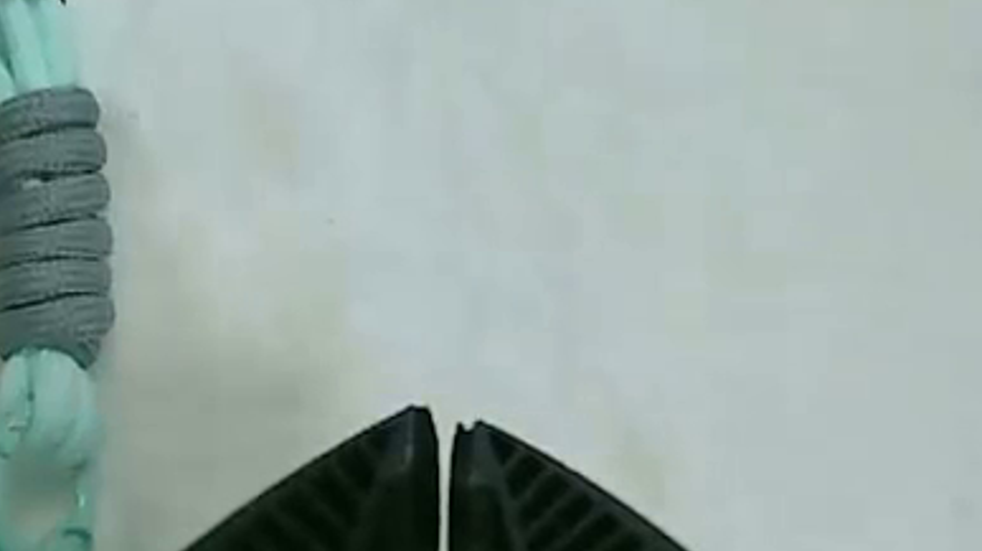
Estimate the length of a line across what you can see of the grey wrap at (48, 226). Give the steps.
Actual span ≈ 3.8 cm
Edge pixels: (42, 92), (55, 348)
Span in pixels = √((55 - 42)² + (348 - 92)²) = 256 px
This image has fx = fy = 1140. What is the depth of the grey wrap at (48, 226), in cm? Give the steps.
Depth = focal length · actual span / span in pixels = 1140 · 3.8 / 256 = 16.9 cm
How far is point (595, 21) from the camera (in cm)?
18.3
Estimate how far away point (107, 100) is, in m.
0.179
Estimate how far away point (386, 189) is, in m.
0.179
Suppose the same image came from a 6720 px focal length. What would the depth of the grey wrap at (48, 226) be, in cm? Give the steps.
Depth = focal length · actual span / span in pixels = 6720 · 3.8 / 256 = 99.8 cm
